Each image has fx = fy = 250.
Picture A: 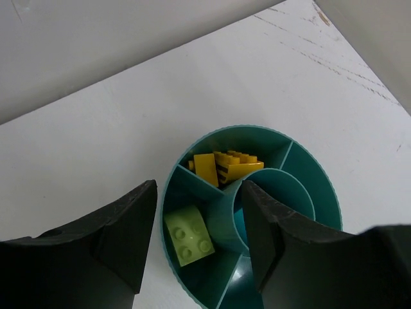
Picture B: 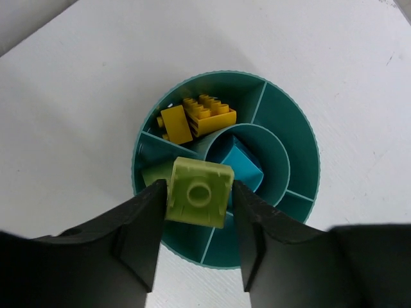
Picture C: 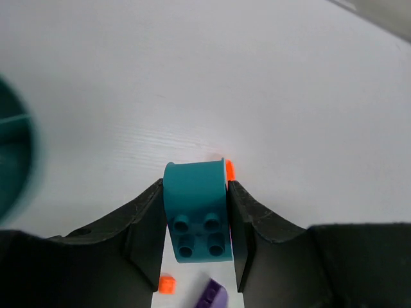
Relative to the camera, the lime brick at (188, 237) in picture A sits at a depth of 0.206m.
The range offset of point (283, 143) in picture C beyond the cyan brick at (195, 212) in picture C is 0.284m.
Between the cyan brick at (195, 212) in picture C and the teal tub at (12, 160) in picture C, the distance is 0.212m.
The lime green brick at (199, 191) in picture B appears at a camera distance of 0.136m.
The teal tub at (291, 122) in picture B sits 0.215m from the camera.
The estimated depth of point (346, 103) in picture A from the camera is 0.374m.
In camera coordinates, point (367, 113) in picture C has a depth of 0.525m.
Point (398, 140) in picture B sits 0.346m from the camera.
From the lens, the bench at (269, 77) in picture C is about 0.415m away.
